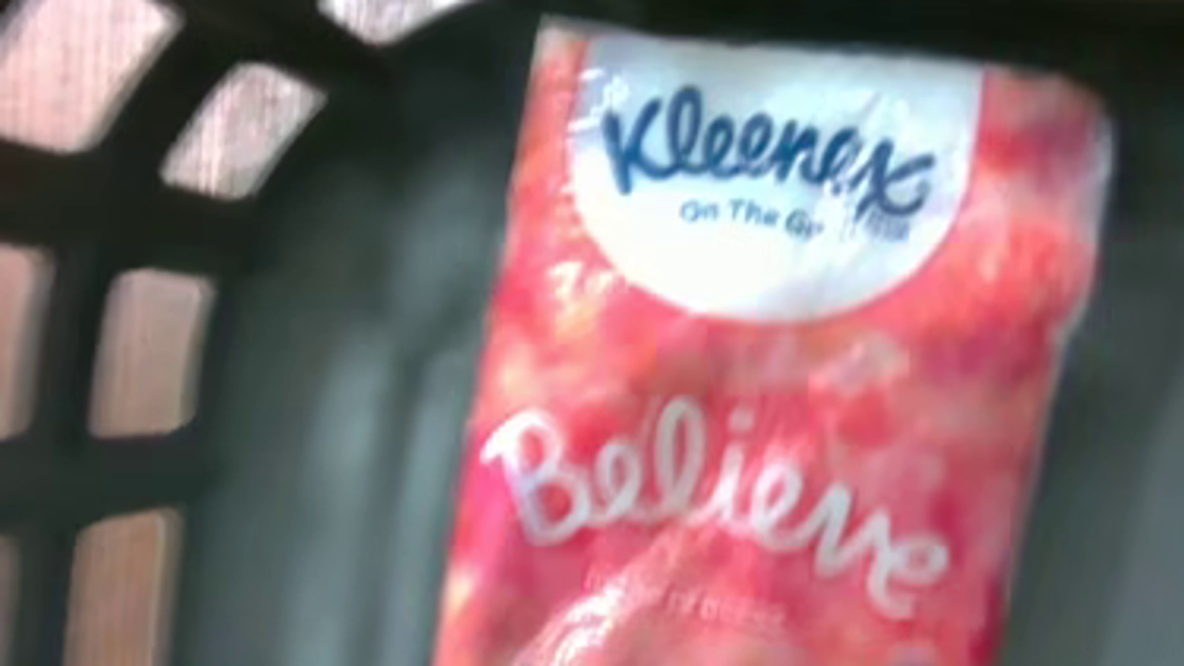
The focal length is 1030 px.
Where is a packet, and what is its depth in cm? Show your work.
Pixel: (800, 260)
Opposite edges: (482, 384), (1032, 484)
Apparent size = √((1032 − 482)² + (484 − 384)²) = 559 px
True size ≈ 5.5 cm
Distance = focal length × true size / apparent size = 1030 × 5.5 / 559 = 10.1 cm
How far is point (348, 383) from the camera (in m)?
0.134
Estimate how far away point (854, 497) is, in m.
0.098
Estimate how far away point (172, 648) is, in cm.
13.7
